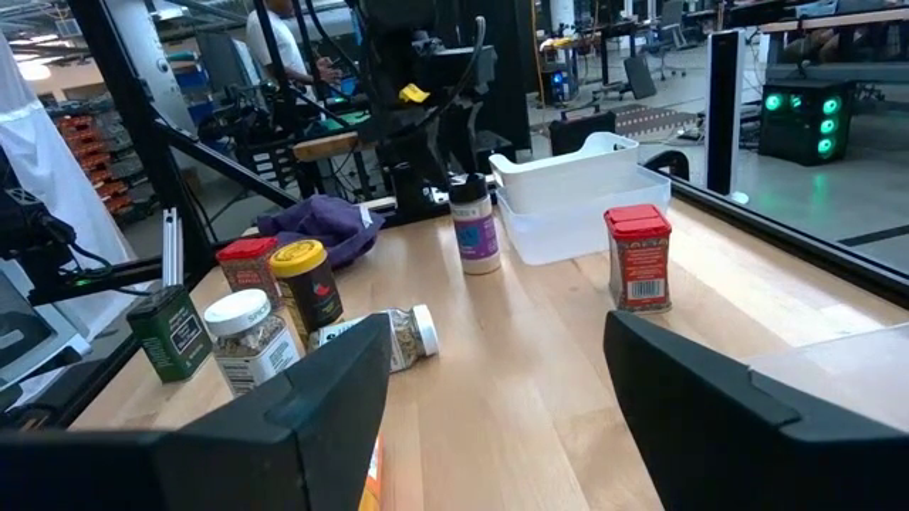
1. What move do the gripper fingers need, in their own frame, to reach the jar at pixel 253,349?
left by 0.160 metres; down by 0.132 metres; forward by 0.195 metres
